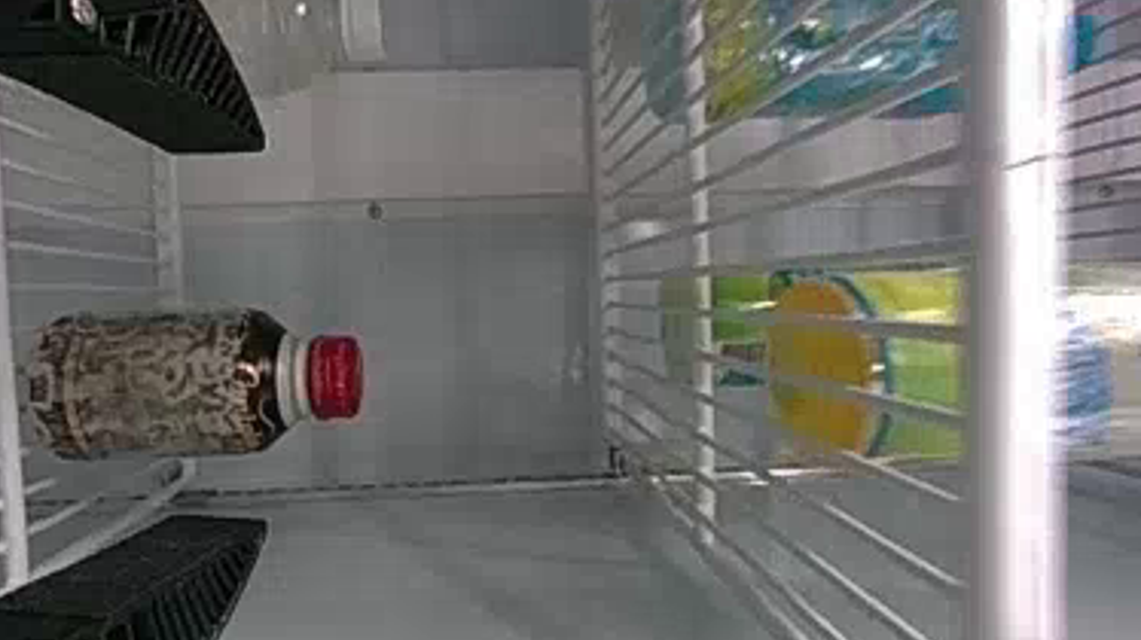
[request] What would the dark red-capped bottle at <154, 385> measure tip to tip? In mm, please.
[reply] I make the dark red-capped bottle at <154, 385> about 132 mm.
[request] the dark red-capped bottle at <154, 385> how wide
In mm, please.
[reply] 61 mm or so.
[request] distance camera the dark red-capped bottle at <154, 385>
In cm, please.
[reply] 26.5 cm, roughly.
